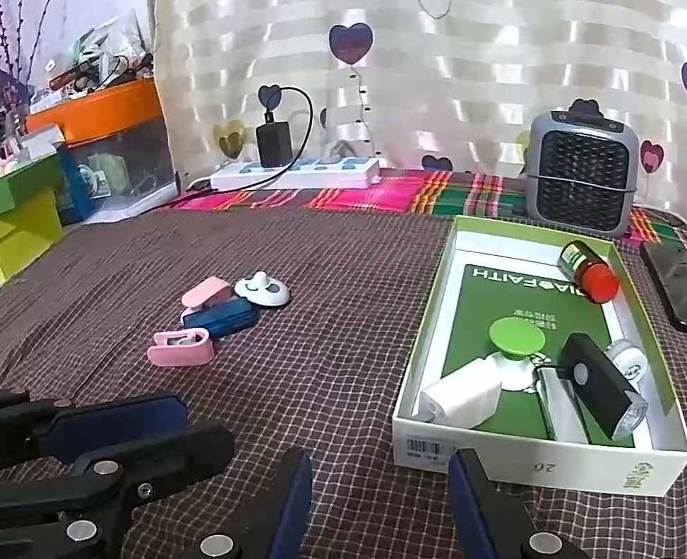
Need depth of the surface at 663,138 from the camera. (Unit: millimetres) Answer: ~460 millimetres.
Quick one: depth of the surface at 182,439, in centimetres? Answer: ~11.9 centimetres.
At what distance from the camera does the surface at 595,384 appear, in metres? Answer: ~0.203 metres.
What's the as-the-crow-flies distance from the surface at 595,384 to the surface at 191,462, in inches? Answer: ~8.0 inches.
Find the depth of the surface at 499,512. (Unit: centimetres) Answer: ~7.9 centimetres.
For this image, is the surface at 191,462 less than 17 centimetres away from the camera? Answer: Yes.
